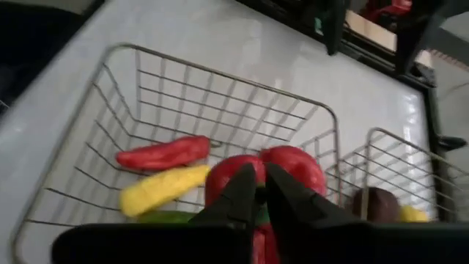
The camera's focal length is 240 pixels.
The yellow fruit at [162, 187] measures 3.7 cm across.
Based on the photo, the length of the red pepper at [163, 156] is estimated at 12.0 cm.
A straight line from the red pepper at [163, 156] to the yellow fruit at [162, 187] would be 4.1 cm long.
